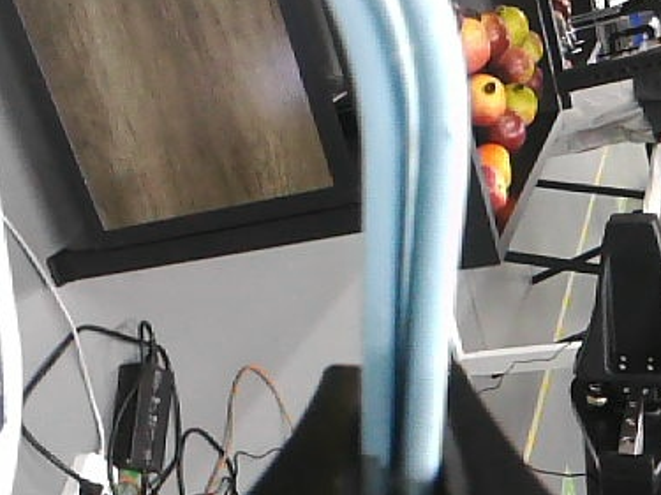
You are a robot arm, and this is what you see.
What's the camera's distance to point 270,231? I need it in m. 1.271
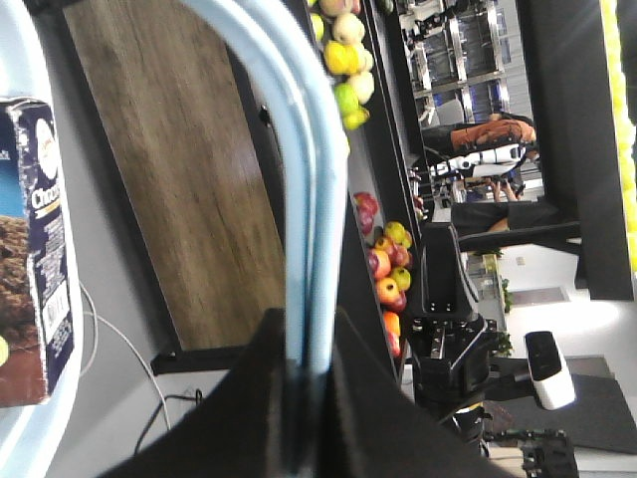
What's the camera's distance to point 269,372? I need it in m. 0.085
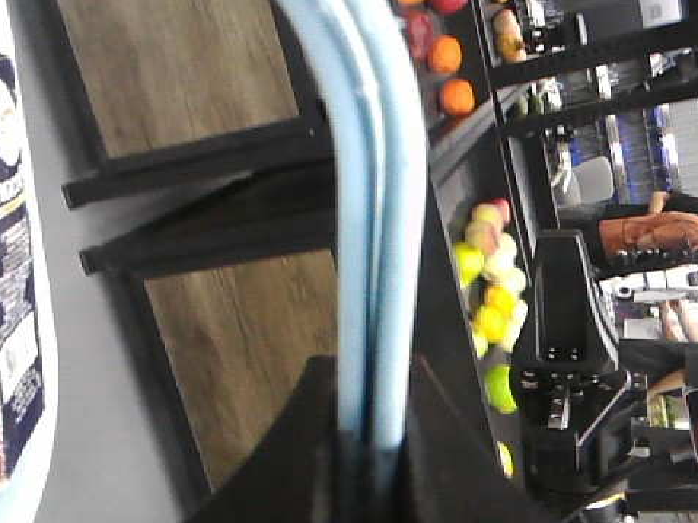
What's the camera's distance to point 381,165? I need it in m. 0.089
